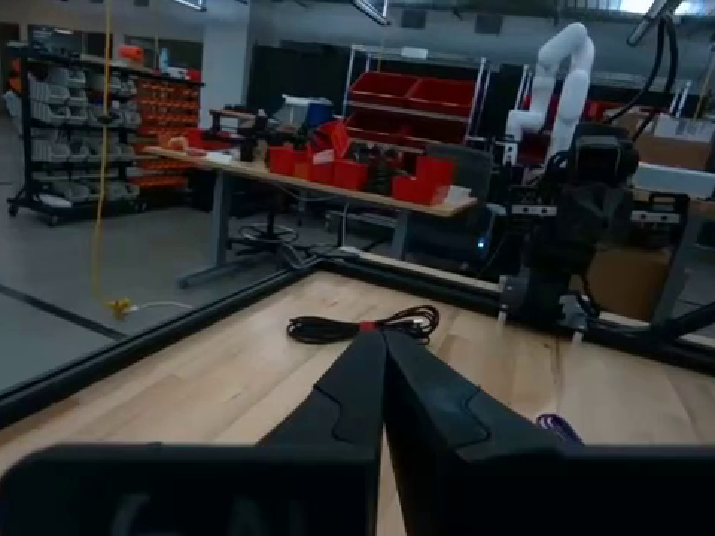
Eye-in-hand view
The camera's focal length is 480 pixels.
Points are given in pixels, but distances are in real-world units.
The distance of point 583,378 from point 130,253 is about 377.0 cm.
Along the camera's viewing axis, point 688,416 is 55.0 cm out.
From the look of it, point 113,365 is 44.2 cm from the camera.
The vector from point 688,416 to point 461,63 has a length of 504.1 cm.
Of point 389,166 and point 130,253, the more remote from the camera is point 130,253.
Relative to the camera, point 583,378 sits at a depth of 60.2 cm.
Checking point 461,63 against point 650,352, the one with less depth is point 650,352.
